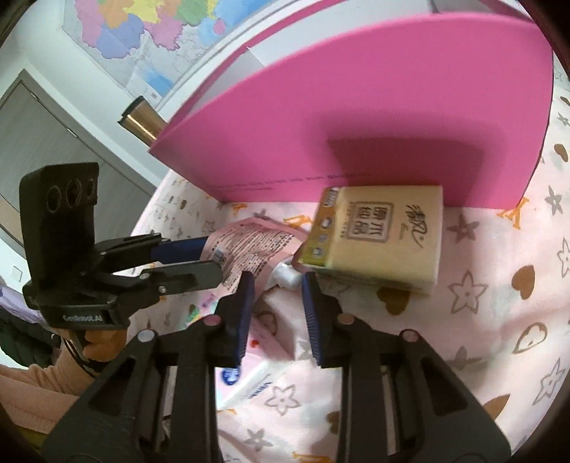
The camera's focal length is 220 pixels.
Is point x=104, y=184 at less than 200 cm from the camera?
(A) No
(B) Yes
B
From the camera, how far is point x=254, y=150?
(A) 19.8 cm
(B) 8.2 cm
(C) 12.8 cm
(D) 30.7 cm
C
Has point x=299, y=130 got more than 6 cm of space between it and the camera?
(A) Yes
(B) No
A
